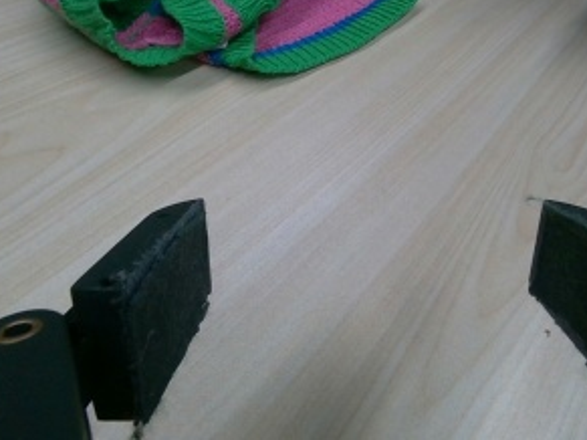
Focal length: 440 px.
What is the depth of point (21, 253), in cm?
14.9
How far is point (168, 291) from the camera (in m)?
0.074
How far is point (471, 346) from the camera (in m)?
0.153
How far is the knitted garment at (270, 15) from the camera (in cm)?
23.7
